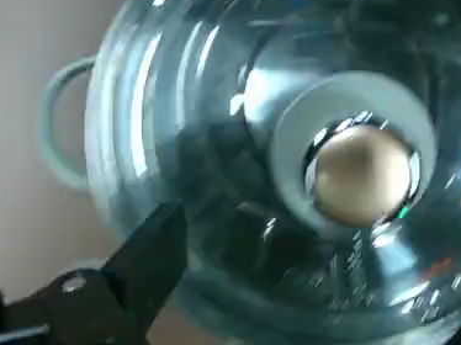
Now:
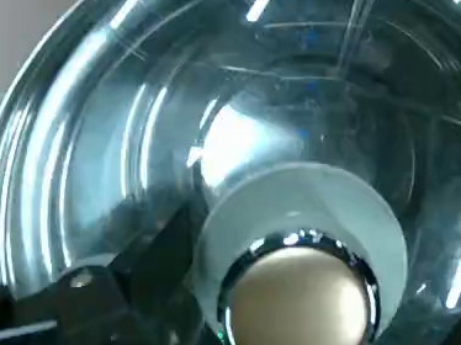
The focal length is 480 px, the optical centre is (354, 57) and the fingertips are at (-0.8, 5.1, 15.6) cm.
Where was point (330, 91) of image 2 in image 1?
[347, 32]
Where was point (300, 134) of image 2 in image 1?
[326, 70]
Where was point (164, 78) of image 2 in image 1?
[205, 38]
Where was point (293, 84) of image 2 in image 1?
[315, 29]
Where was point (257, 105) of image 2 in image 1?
[286, 51]
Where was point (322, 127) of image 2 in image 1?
[344, 63]
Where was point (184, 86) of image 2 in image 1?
[222, 43]
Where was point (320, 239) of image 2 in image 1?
[369, 118]
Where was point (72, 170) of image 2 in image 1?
[150, 111]
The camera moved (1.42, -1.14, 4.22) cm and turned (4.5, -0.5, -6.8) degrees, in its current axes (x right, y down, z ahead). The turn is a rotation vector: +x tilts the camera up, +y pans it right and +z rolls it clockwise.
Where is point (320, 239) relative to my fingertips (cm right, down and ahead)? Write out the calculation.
Match in image 1: (369, 118)
Lens distortion: small
Corrected for the turn = (369, 118) rotated by (-4.5, 0.5, 6.8) degrees = (364, 158)
Shift in y = 158 − 239 = -81 px
Pixels from centre = 158 − 57 = 101 px
Depth = (focal length × move down − pixels from centre × move ahead) ÷ shift = (480 × (-1.14) − 101 × 4.22) ÷ (-81) = (-547.2 − 426.22) ÷ (-81) = -973.42 ÷ (-81) = 12.0 cm
Right of the camera = (x − centre x) × depth ÷ focal length = (320 − 354) × 12.0 ÷ 480 = -0.8 cm
Down from the camera = (y − centre y) × depth ÷ focal length = (239 − 57) × 12.0 ÷ 480 = 4.5 cm
From the fingertips = (right, down, depth) − fingertips = (-0.8, 4.5, 12.0) − (-0.8, 5.1, 15.6) = (0.0, -0.6, -3.6) cm
Between the fingers? maybe
